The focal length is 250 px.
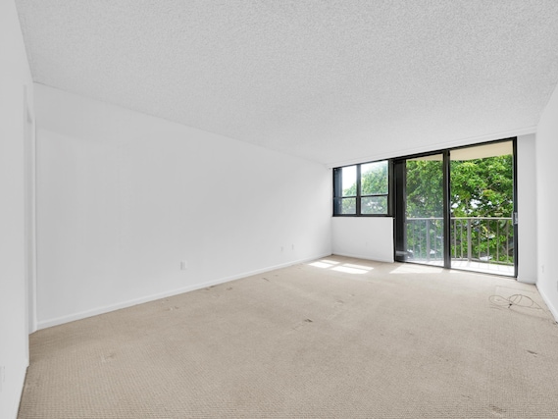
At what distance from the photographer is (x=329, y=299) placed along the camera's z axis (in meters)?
3.10

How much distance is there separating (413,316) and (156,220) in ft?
10.3

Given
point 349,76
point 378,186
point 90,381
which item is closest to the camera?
point 90,381

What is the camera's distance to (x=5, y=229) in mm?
1238

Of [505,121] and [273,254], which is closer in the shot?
[505,121]

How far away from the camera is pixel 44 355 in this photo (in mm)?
1917

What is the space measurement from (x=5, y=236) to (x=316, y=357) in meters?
2.00

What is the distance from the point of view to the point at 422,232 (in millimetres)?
5118

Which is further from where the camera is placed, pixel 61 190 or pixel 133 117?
pixel 133 117

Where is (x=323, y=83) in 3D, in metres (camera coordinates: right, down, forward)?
(0.42, -1.20, 2.39)

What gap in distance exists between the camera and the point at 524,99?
2.72m

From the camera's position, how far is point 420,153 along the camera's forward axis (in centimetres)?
493

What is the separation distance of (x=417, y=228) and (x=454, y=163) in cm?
165

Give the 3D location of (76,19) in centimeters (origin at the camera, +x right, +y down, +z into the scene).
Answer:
(-132, -124, 163)

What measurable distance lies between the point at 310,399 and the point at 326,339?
2.39 ft

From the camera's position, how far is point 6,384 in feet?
3.83

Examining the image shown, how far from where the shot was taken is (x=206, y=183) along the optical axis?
370cm

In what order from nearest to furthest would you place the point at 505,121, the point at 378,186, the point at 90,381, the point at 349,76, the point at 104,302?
the point at 90,381, the point at 349,76, the point at 104,302, the point at 505,121, the point at 378,186

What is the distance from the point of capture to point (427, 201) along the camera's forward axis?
4931mm

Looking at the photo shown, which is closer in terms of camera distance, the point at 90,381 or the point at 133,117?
the point at 90,381

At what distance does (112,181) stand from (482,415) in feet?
11.8

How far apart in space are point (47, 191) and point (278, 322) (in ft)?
8.42

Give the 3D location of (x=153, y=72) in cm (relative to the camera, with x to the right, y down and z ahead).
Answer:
(-111, -122, 223)
